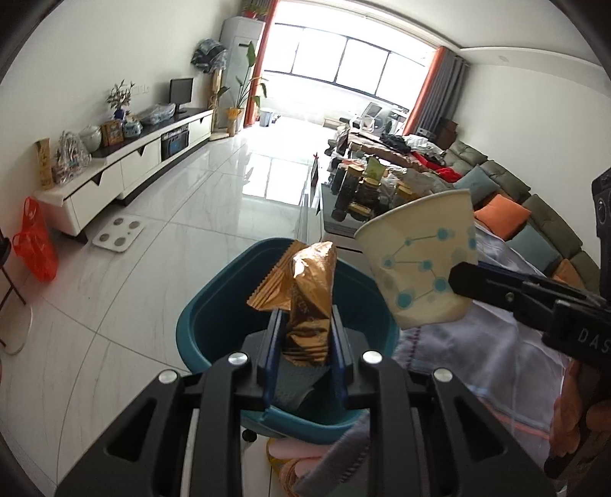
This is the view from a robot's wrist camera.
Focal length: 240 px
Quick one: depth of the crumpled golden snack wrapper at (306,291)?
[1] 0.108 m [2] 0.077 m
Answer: 1
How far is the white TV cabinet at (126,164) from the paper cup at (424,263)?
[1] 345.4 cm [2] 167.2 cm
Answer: 2
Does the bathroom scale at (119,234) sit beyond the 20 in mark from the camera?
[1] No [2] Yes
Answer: 2
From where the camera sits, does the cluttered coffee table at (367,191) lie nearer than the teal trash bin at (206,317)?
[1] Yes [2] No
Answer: 2
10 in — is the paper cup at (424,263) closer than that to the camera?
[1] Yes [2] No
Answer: 1
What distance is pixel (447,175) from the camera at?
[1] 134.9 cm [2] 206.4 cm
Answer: 2
